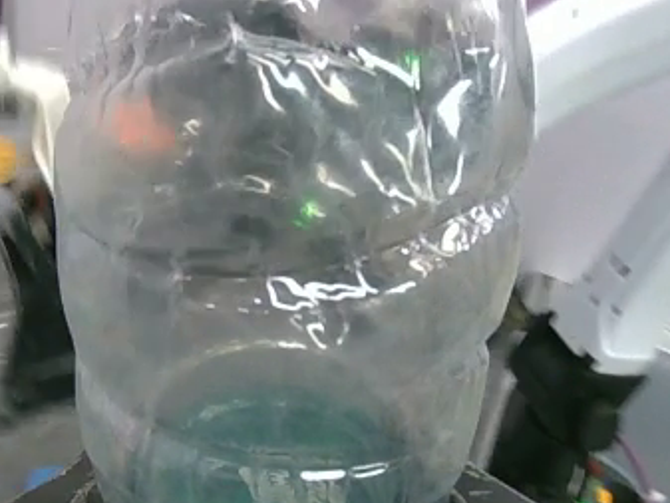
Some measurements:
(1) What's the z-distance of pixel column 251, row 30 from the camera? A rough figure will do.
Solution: Maybe 8 centimetres.
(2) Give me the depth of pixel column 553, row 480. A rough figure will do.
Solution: 60 centimetres from the camera.
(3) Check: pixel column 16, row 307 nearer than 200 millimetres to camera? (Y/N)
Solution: N.
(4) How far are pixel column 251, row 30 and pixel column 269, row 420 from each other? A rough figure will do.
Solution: Close to 4 centimetres.
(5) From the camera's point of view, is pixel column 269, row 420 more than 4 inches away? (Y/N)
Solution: N.
